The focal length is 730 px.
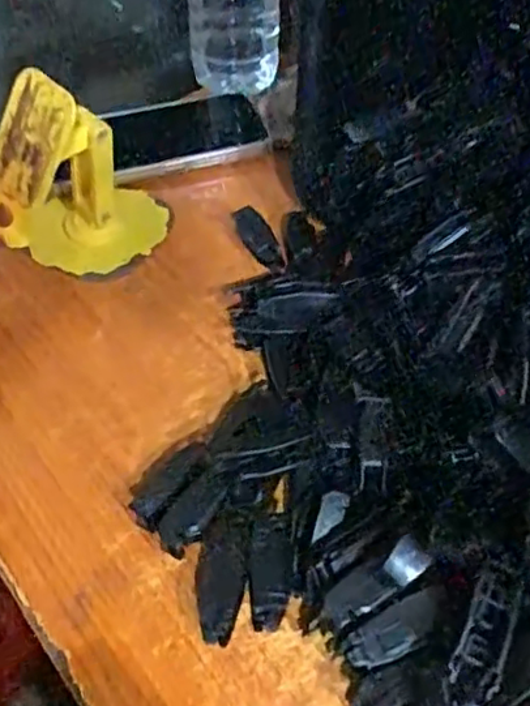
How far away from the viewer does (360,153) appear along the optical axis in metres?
0.443

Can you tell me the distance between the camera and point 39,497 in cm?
35.5

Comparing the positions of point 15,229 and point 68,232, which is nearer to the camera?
point 15,229

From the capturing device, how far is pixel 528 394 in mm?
318

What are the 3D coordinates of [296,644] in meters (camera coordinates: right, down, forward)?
(0.013, 0.123, 0.314)

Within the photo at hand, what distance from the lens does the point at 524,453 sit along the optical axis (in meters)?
0.302

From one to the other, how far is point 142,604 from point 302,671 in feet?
0.242

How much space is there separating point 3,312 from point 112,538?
6.79 inches

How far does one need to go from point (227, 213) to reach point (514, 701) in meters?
0.331

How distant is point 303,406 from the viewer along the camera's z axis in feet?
1.208

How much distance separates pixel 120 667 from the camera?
30.5cm

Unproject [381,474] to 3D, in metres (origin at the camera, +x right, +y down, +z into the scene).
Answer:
(0.051, 0.054, 0.331)

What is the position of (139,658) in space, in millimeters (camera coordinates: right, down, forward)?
(-53, 128, 308)

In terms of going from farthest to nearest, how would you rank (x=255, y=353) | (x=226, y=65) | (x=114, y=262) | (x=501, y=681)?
(x=226, y=65) > (x=114, y=262) > (x=255, y=353) > (x=501, y=681)

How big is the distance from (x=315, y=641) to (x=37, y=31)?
0.623m

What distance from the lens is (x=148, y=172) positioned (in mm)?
503

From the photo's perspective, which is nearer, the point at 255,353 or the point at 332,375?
the point at 332,375

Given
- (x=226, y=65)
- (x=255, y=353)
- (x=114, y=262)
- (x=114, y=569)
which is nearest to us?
(x=114, y=569)

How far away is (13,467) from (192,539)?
10.1 cm

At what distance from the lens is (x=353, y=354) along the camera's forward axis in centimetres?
37.4

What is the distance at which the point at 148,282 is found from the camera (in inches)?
17.86

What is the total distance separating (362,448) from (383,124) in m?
0.203

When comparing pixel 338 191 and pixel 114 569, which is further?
pixel 338 191
